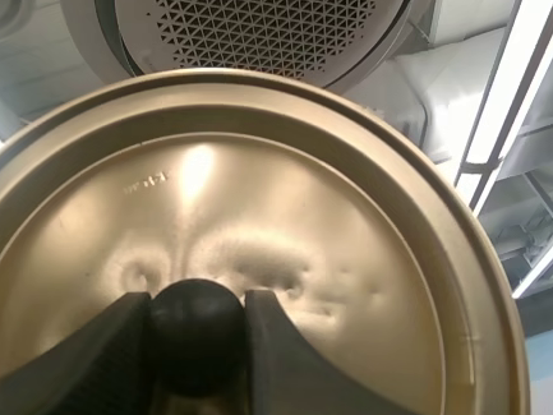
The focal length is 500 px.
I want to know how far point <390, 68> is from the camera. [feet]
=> 7.4 feet.
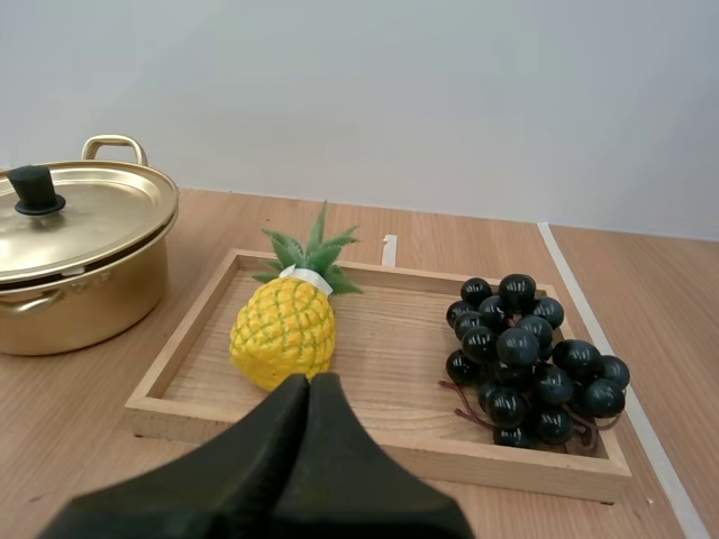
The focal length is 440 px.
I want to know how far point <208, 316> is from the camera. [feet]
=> 1.0 feet.
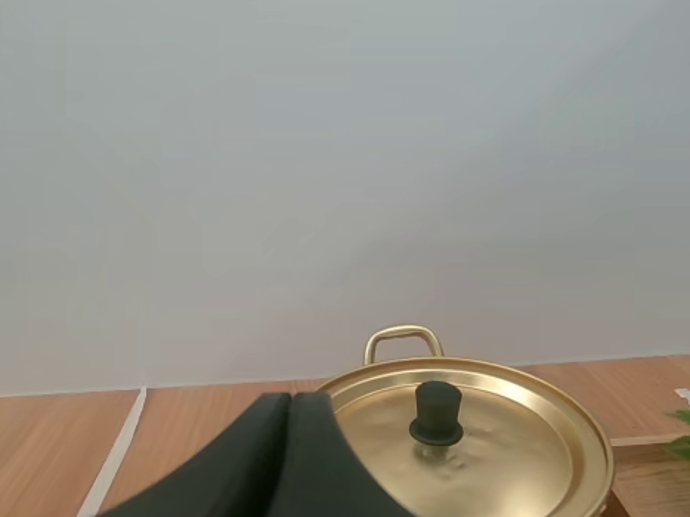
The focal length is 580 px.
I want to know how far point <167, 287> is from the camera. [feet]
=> 1.6 feet.
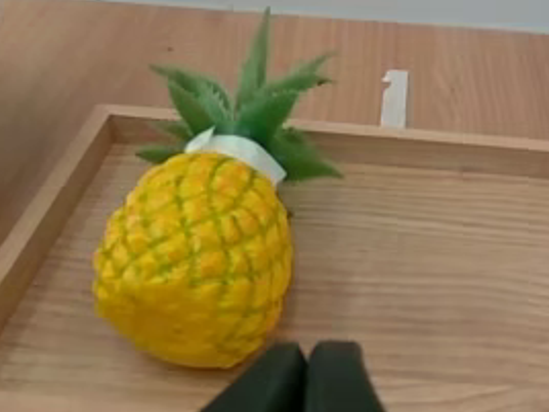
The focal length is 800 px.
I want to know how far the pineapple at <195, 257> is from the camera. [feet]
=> 0.8 feet.
